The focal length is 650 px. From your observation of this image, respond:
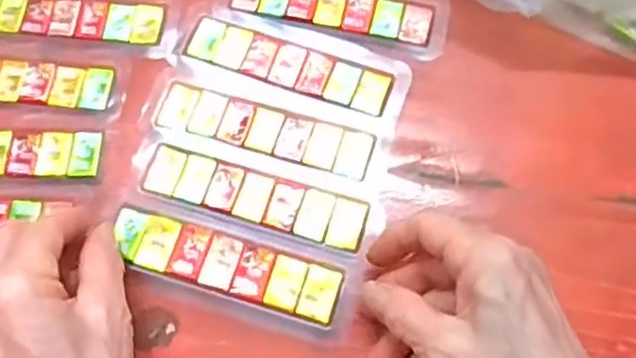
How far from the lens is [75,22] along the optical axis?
38.7 cm

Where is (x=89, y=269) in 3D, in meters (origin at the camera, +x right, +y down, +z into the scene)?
(-0.102, 0.040, 0.290)

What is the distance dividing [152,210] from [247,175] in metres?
0.05

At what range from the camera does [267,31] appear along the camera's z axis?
0.38m

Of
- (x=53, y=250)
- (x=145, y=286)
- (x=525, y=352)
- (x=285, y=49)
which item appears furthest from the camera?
(x=285, y=49)

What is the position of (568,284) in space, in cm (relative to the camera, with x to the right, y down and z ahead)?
(13.0, 5.4, 34.2)

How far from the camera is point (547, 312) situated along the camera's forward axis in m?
0.26

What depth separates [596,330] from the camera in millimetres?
332

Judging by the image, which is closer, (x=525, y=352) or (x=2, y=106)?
(x=525, y=352)

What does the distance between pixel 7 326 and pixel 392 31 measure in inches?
9.92

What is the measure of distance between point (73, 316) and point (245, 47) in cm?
18.3

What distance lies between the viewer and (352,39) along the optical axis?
37.7cm

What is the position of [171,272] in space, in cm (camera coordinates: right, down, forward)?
(-7.3, 4.7, 32.7)

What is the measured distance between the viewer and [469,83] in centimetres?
37.1

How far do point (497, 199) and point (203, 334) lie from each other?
0.17m

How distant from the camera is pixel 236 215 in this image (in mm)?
341

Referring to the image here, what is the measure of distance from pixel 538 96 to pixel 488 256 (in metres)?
0.14

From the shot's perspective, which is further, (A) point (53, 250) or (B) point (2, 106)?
(B) point (2, 106)

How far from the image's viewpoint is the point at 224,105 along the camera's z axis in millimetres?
365

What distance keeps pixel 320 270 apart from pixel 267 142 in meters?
0.08

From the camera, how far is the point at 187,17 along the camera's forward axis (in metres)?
0.38

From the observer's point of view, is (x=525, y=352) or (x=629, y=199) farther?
(x=629, y=199)

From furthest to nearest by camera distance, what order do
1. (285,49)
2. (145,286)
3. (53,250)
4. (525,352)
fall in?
(285,49), (145,286), (53,250), (525,352)
